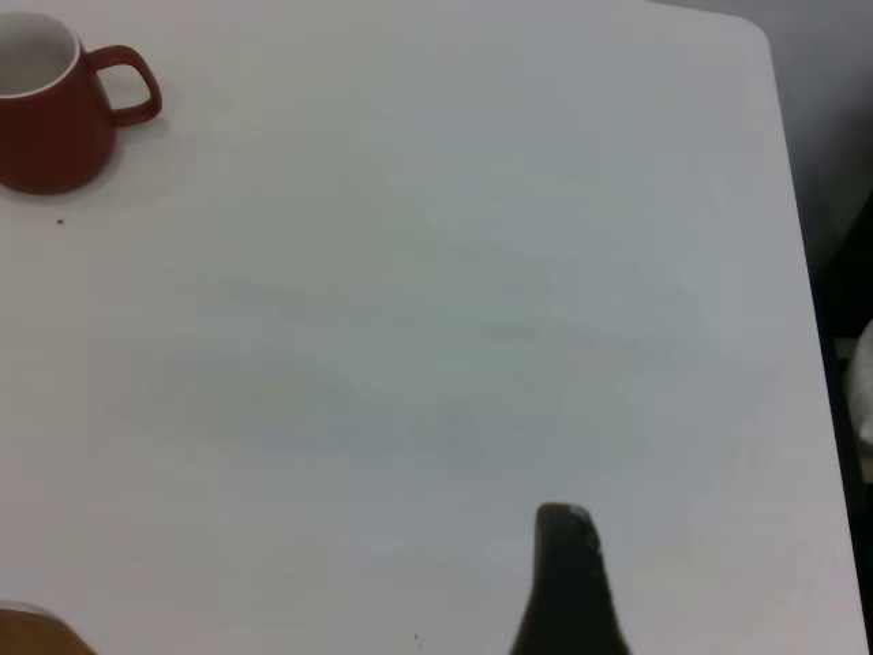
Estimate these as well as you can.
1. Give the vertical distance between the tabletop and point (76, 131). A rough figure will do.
5cm
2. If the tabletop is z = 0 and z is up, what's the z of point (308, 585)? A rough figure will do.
0cm
